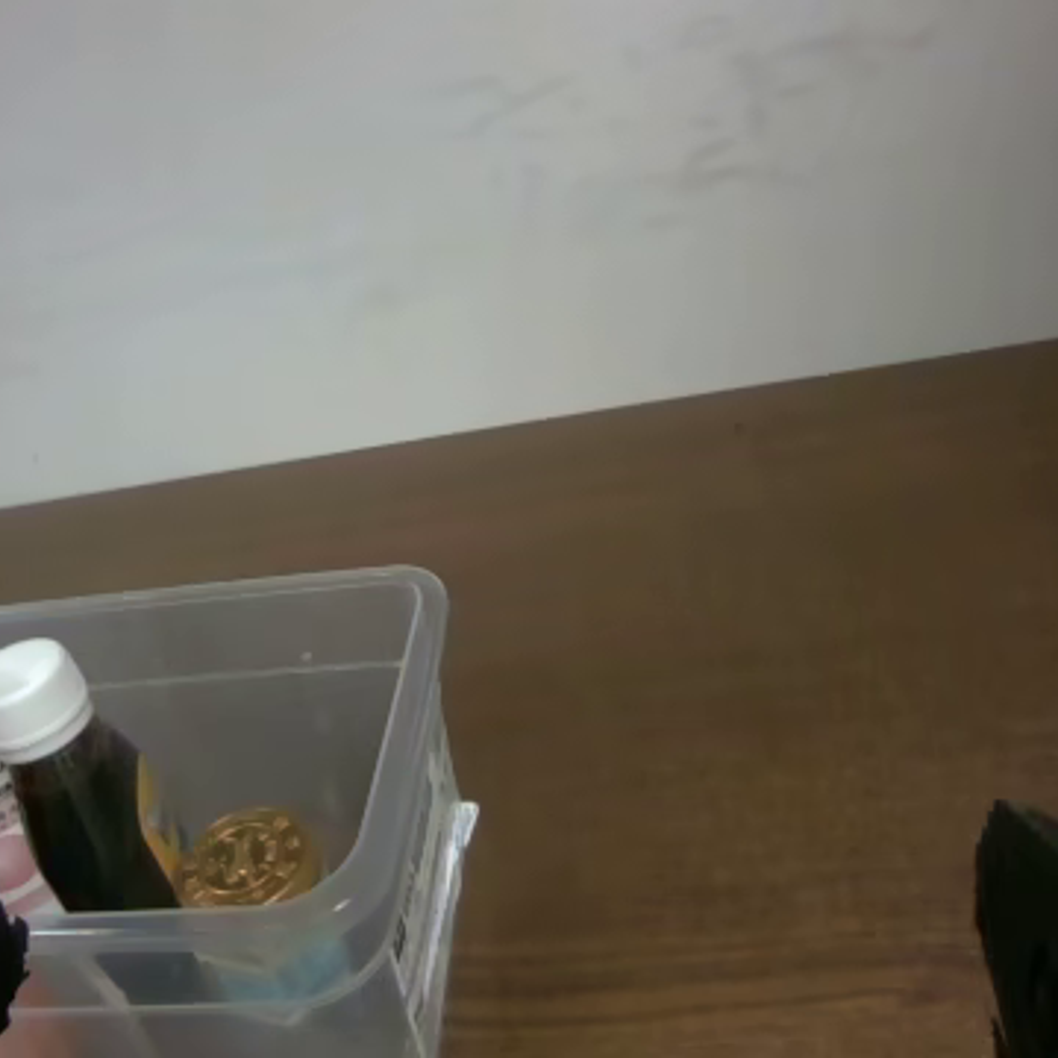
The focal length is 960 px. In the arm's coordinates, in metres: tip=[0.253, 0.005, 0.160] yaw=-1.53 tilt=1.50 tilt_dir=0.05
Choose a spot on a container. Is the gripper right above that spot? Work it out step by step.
Container: at (265, 677)
Going straight down, the gripper lands: below the image
Offset right in the image ≈ -0.081 m
Offset up in the image ≈ 0.186 m
Image right, in the arm's axes = (cos(yaw), sin(yaw)) = (cos(-1.53), sin(-1.53)) = (0.041, -0.999)
Image up, in the arm's axes = (-sin(yaw), cos(yaw)) = (0.999, 0.041)
Move = offset right · image right + offset up · image up = -0.081 · (0.041, -0.999) + 0.186 · (0.999, 0.041) = (0.182, 0.089) m
Target = tip + move = (0.253, 0.005) + (0.182, 0.089) = (0.435, 0.094) m
Length of the move = √(0.182² + 0.089²) = 0.203 m
Lined up (within 0.02 m)? 0.203 ≥ 0.02, so no
